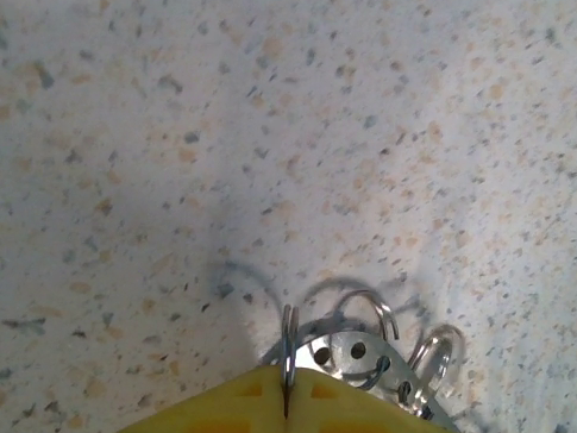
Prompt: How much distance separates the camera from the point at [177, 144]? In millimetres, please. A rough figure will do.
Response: 90 mm

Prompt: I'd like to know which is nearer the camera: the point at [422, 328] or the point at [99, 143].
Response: the point at [99, 143]

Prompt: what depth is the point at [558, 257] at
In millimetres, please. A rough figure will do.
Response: 142 mm

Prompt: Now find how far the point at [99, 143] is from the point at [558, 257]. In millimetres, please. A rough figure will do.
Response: 133 mm

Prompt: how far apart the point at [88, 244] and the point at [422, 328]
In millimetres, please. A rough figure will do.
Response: 84 mm

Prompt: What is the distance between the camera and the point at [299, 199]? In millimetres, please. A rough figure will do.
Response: 102 mm

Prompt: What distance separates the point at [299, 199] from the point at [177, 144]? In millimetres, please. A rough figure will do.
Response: 29 mm

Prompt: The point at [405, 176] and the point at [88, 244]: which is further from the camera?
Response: the point at [405, 176]

